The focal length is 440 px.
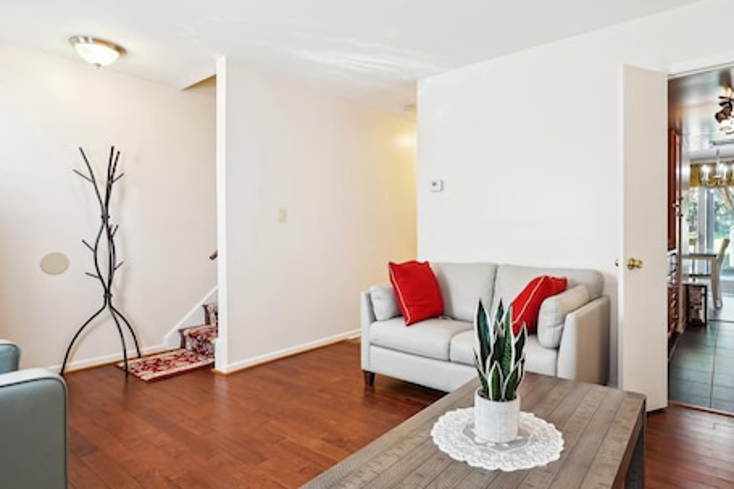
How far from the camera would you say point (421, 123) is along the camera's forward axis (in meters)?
3.81

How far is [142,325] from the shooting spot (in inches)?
159

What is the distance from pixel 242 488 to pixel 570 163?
2715 mm

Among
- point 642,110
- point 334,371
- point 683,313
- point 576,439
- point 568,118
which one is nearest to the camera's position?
point 576,439

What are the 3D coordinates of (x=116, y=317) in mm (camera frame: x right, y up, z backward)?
(-2058, -600, -3847)

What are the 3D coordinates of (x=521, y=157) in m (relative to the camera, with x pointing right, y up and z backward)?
(1.18, 0.66, -3.20)

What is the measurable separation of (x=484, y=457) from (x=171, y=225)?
3771 millimetres

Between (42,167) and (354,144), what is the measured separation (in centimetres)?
256

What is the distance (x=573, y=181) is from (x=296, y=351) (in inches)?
106

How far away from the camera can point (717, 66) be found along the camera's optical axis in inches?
95.3

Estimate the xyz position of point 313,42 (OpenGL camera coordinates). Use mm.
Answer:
(-368, 1447, -3157)

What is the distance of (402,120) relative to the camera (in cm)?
507

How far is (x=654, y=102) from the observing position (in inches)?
97.0

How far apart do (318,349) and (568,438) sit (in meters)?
3.02

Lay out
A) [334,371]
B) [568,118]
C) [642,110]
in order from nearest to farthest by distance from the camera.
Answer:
[642,110] < [568,118] < [334,371]

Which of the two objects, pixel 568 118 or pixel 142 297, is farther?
pixel 142 297

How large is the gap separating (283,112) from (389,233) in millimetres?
1789

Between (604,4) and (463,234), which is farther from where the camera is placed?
(463,234)

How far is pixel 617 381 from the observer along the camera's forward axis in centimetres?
268

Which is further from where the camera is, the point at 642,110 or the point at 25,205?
the point at 25,205

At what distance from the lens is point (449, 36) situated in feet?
9.74

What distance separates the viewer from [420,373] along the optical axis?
2.80 metres

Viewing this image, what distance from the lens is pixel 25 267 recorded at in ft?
11.3
